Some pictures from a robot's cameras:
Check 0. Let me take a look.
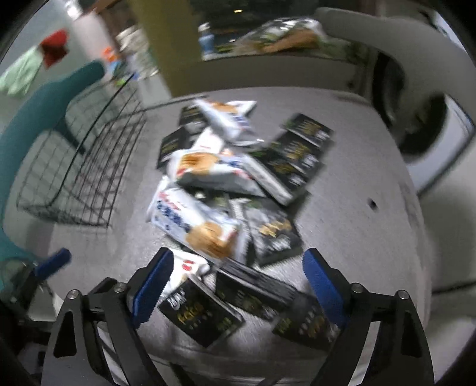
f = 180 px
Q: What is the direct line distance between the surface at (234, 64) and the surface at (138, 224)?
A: Approx. 77.4 centimeters.
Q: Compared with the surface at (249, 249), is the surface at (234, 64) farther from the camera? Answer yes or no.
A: Yes.
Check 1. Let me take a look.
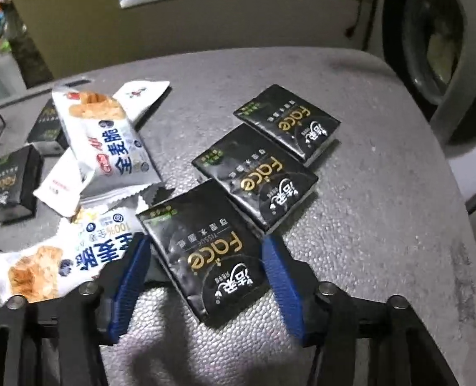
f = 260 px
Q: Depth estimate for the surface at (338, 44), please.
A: Approx. 67.3 centimeters.
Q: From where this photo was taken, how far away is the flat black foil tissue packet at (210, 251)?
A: Approx. 11.8 centimeters.
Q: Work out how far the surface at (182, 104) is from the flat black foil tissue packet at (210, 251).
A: Approx. 13.7 centimeters.
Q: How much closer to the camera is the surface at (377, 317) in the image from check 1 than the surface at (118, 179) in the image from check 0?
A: 19.6 centimeters.
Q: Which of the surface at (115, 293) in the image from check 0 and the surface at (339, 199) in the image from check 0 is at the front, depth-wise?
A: The surface at (115, 293) in the image from check 0.
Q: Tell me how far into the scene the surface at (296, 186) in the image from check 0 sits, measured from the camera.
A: Approx. 17.5 centimeters.
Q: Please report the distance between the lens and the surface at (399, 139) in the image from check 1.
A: Approx. 18.0 centimeters.
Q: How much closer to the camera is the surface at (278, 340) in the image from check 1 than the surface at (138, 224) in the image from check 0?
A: 9.9 centimeters.
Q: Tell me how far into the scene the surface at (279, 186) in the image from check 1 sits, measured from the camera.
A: Approx. 14.1 centimeters.
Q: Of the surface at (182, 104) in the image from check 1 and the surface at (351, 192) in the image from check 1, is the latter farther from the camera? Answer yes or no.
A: No.
